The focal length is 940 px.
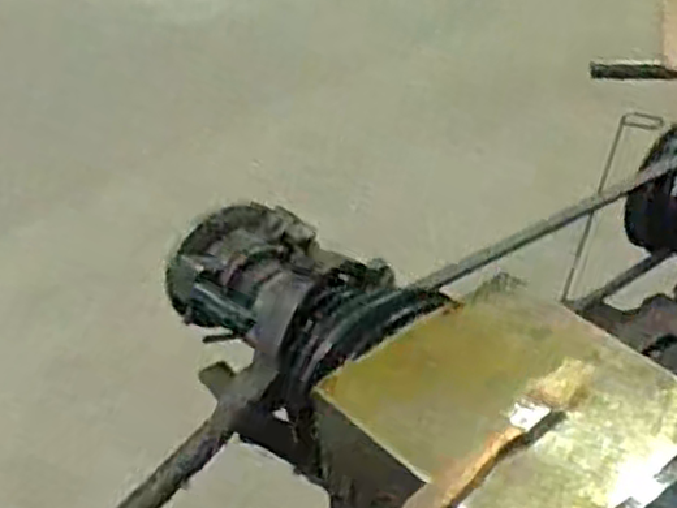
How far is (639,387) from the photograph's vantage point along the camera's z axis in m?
0.50

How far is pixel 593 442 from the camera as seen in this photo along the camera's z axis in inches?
18.52

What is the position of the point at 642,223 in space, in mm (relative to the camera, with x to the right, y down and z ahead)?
(272, -28, 814)

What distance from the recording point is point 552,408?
48.7 centimetres

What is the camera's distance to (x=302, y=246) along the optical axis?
64.7 cm

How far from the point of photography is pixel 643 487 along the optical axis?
451 mm

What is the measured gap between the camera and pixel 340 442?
0.62 metres

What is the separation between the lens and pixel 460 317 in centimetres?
57.4

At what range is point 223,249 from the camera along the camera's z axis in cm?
72.6

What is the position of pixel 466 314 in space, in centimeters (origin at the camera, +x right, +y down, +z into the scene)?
(8.0, 3.8, 57.5)

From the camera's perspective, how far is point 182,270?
0.70 meters
